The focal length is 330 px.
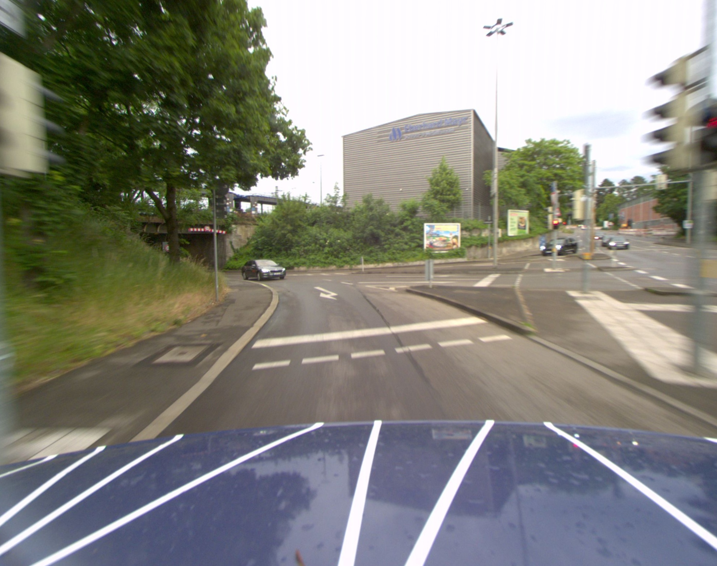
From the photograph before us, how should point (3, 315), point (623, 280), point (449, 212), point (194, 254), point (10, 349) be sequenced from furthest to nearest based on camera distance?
point (194, 254) > point (449, 212) > point (623, 280) > point (3, 315) > point (10, 349)

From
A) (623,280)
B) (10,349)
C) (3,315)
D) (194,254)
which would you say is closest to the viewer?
(10,349)

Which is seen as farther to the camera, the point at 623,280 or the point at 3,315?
the point at 623,280

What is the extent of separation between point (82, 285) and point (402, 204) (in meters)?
38.3

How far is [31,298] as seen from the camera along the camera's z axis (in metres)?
6.17

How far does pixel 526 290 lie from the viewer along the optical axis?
1216 cm

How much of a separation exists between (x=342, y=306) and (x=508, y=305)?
15.8 feet

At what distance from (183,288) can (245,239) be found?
29613 millimetres

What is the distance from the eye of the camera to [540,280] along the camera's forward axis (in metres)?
15.0

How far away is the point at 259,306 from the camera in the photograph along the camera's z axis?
11.0 m

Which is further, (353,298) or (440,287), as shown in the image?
(440,287)

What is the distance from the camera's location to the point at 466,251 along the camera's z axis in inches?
1277

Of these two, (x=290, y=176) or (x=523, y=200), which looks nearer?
(x=290, y=176)

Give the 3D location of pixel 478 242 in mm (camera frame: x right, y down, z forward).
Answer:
(12537, -4264, 33162)

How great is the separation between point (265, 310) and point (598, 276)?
15.3 metres

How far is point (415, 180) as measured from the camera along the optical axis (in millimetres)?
40617

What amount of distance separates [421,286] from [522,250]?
2610cm

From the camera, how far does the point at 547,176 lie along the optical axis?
1575 inches

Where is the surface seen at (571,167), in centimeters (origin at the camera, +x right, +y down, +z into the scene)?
(2755, -1484, 3986)

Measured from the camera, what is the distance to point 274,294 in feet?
47.2

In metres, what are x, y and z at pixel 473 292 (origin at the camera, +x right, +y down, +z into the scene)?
(4.29, 0.32, 12.03)

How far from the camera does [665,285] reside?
1126cm

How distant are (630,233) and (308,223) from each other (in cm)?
7681
